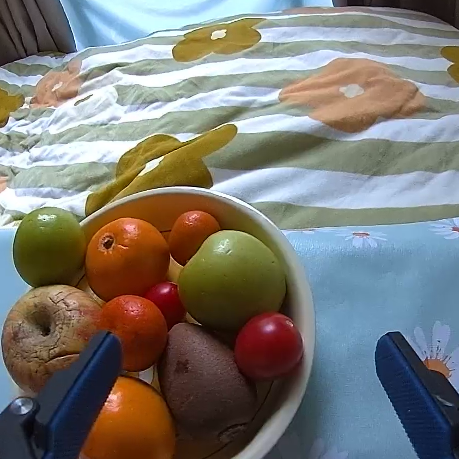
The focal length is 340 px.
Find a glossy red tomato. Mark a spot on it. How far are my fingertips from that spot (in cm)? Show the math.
Where the fingertips would meet: pixel (248, 337), depth ≈ 12.9 cm
Glossy red tomato: pixel (267, 340), depth ≈ 14.5 cm
Forward = object depth - fingertip depth = 14.5 - 12.9 = 1.6 cm
Right of the fingertips ≈ 0.8 cm
Down from the fingertips ≈ 0.6 cm
Straight-line distance = sqrt(forward^2 + right^2 + down^2) = sqrt(1.6^2 + 0.8^2 + 0.6^2) = 1.9 cm
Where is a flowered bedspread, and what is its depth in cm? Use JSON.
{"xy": [325, 117], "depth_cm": 54.8}
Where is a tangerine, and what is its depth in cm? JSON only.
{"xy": [128, 449], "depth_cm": 12.0}
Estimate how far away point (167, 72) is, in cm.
78.4
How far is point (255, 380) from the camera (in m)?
0.15
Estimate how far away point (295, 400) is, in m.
0.14
